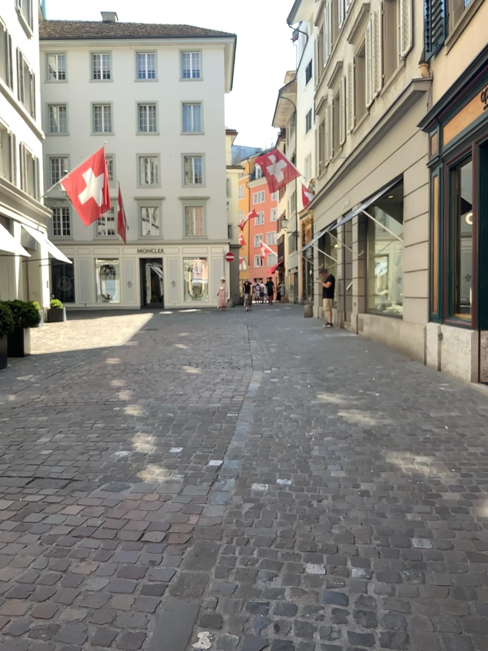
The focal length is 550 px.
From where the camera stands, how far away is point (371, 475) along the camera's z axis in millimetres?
3498

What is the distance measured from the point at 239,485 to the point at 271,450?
73 cm

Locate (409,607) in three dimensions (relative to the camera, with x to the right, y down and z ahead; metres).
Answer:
(0.63, 1.10, 2.11)

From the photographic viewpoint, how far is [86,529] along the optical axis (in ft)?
9.10

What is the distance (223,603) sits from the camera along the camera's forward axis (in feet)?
7.06

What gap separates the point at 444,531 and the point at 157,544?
55.7 inches

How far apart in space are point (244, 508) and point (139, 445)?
1.39m

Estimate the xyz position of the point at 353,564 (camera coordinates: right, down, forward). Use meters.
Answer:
(0.48, 1.07, 2.42)

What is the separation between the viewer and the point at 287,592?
2217mm

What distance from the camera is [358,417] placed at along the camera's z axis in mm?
4898

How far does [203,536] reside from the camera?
268 centimetres

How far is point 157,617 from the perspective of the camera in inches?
81.0

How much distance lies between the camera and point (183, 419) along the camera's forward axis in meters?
4.87

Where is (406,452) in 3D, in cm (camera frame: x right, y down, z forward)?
(116, 93, 393)

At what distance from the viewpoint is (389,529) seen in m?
2.75

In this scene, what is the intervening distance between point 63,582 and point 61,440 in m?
2.13
